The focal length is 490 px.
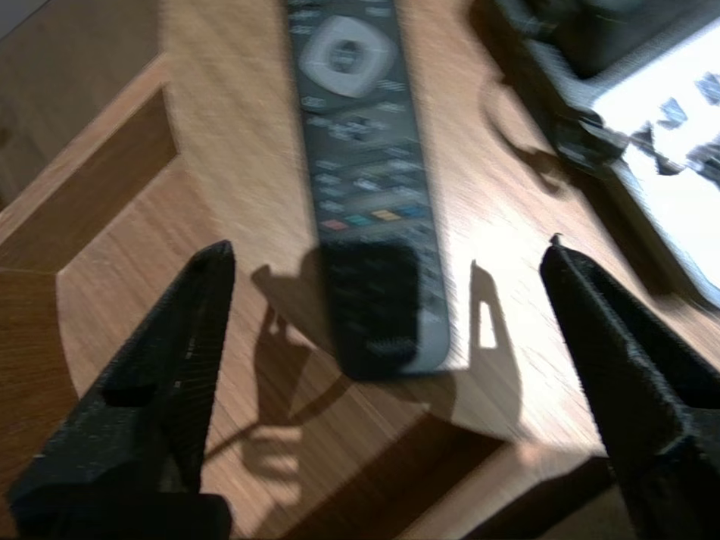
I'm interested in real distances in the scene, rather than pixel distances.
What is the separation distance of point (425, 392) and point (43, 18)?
105.4 cm

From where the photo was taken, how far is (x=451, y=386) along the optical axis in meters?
0.202

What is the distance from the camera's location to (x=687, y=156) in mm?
173

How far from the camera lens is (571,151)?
193mm

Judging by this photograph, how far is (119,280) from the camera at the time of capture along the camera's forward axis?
0.335m

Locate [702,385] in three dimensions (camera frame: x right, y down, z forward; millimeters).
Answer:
(53, 18, 77)

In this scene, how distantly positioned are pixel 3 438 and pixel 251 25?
255mm

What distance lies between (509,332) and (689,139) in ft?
0.306

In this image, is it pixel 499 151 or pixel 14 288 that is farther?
pixel 14 288

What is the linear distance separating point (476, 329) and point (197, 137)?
0.150 metres

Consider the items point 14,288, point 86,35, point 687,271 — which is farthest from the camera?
point 86,35

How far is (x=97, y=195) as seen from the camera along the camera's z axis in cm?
30.9

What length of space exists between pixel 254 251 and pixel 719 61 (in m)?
0.186

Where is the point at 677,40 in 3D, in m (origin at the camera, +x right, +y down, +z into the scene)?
(0.110, -0.079, 0.172)

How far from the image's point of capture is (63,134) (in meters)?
0.848

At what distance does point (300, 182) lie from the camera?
0.216 metres

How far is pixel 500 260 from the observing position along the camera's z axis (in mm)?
207

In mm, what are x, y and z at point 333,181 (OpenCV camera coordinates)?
(-11, -36, 196)

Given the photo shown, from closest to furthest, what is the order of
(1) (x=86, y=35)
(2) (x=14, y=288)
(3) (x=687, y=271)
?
(3) (x=687, y=271) → (2) (x=14, y=288) → (1) (x=86, y=35)

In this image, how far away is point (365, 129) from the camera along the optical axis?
0.197m

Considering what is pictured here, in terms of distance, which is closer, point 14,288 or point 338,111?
point 338,111

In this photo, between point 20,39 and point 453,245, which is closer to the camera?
point 453,245

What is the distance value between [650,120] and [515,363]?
0.102 metres
